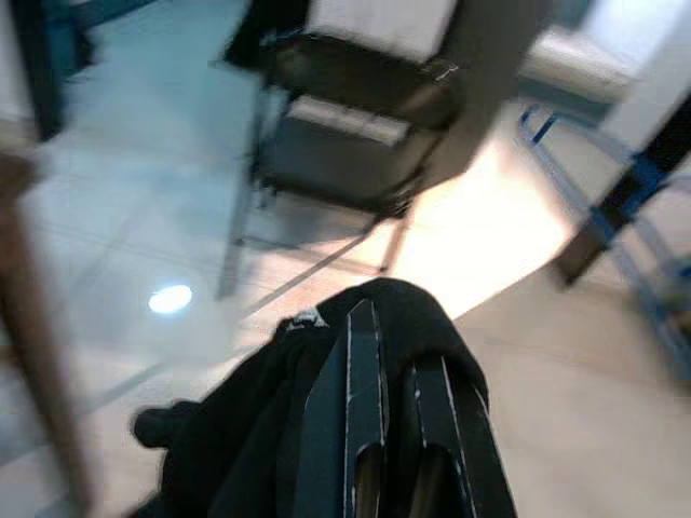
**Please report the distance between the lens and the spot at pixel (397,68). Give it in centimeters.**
Roughly 83.2 centimeters.

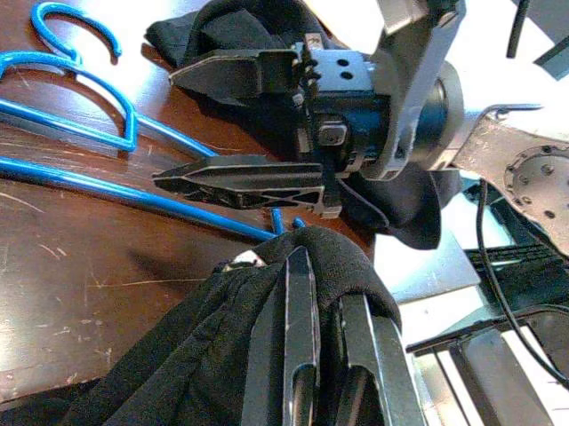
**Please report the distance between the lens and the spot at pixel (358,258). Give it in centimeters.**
Roughly 9.5 centimeters.

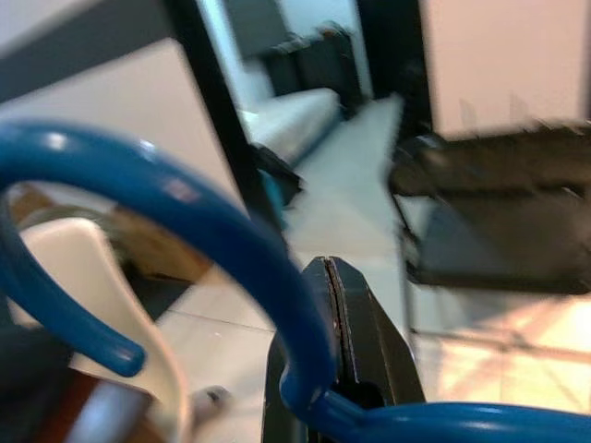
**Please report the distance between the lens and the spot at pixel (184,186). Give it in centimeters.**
Roughly 4.7 centimeters.

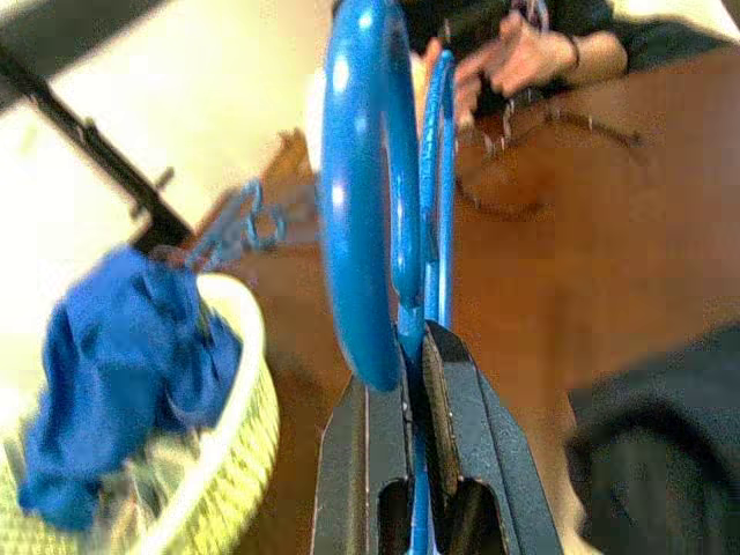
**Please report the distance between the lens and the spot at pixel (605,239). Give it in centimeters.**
Roughly 33.8 centimeters.

